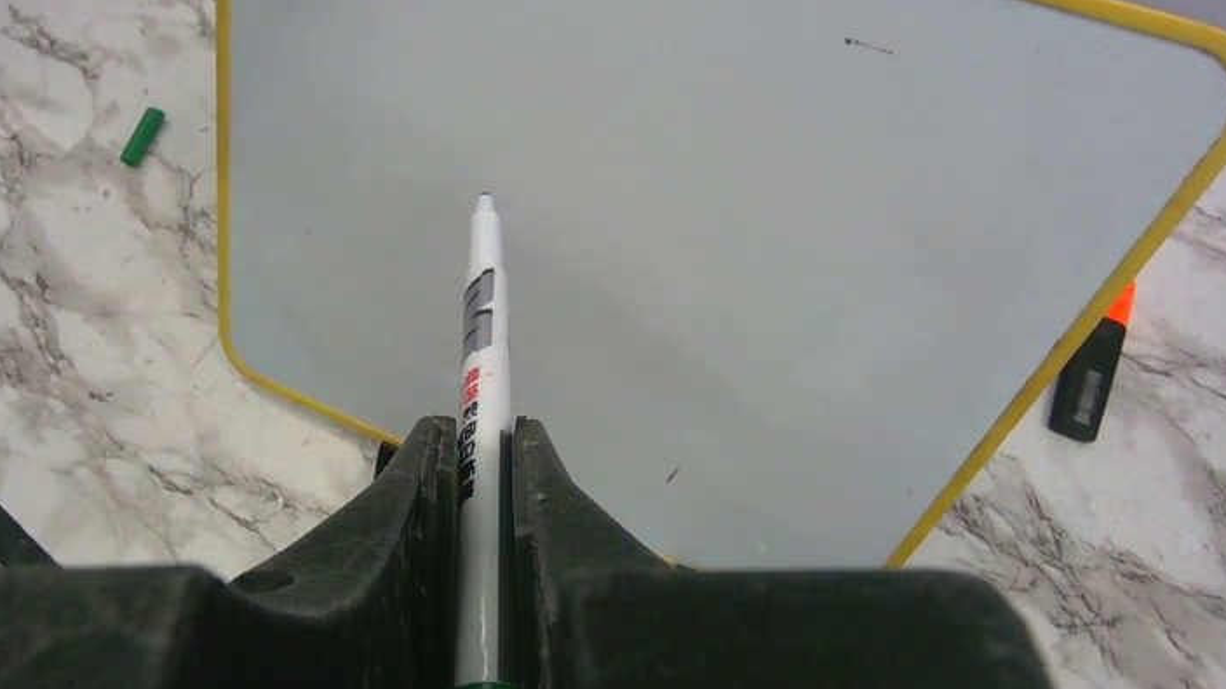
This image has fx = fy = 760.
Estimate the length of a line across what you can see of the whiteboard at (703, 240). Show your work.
Real span ≈ 37.2 cm
Endpoints: (223, 240), (1160, 240)
Apparent span = 1160 - 223 = 937 px
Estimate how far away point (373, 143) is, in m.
0.315
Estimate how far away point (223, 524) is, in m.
0.408
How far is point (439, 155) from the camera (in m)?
0.307
